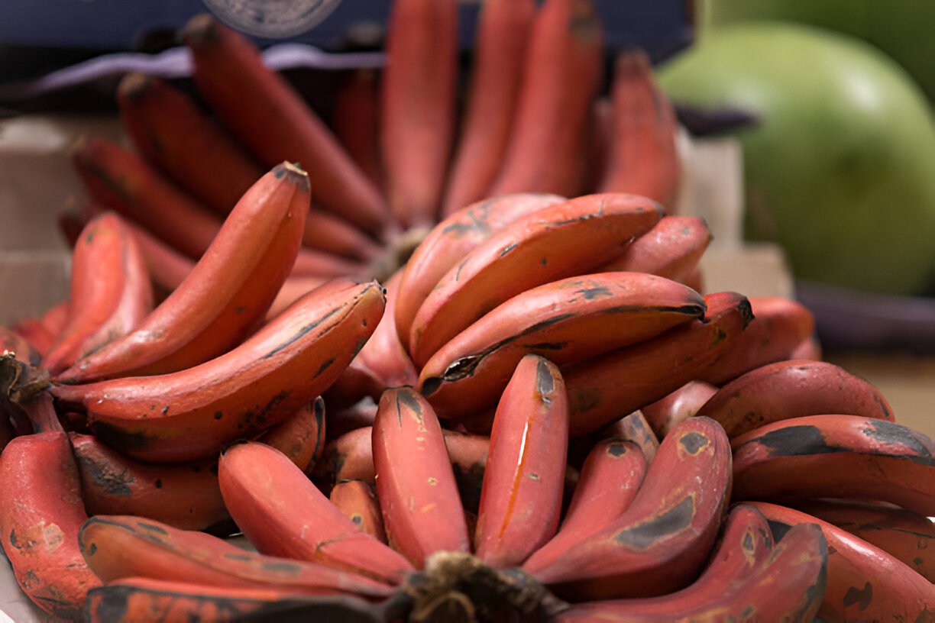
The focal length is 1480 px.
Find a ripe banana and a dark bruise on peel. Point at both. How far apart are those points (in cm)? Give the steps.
Ripe banana: pixel (234, 380), depth ≈ 61.7 cm
Dark bruise on peel: pixel (659, 526), depth ≈ 55.6 cm
Offset in the image plane ≈ 17.7 cm
Depth offset = 61.7 - 55.6 = 6.1 cm
Total distance = √(offset in the image plane² + depth offset²) = √(17.7² + 6.1²) = 18.7 cm
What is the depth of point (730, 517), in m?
0.591
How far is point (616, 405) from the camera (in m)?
0.639
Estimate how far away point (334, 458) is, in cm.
65.8
